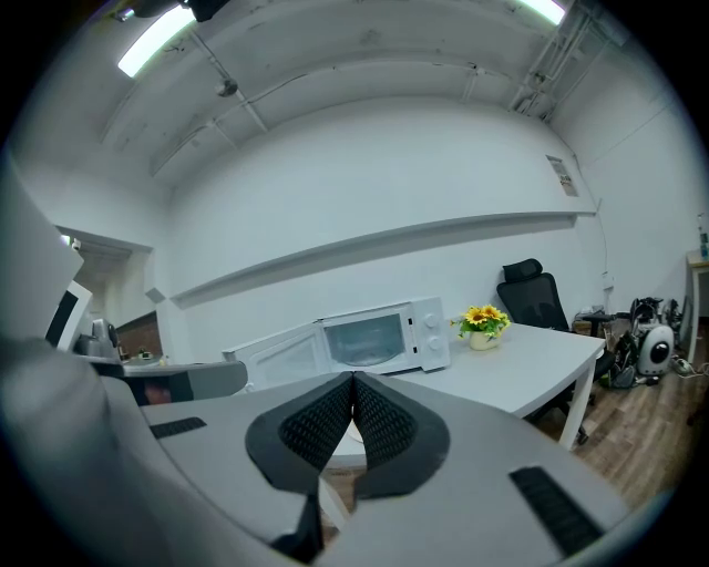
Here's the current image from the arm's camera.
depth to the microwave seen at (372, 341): 0.829 metres
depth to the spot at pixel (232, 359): 0.250 metres
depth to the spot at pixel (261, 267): 1.326 metres
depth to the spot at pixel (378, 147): 1.189 metres
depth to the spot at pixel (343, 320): 0.581 metres
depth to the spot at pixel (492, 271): 1.172 metres
